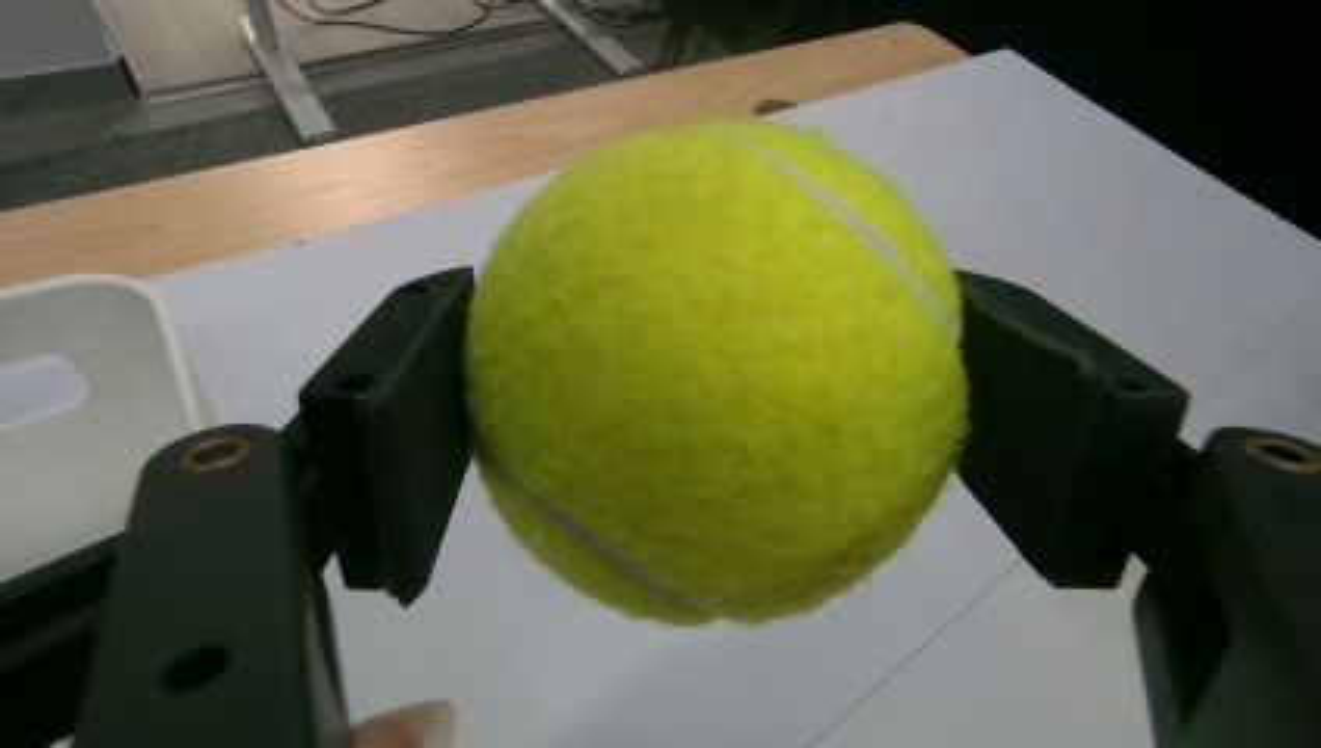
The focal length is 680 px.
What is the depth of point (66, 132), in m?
1.362
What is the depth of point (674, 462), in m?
0.079
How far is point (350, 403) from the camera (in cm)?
7.3
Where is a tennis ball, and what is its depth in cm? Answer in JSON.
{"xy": [718, 388], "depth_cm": 7.6}
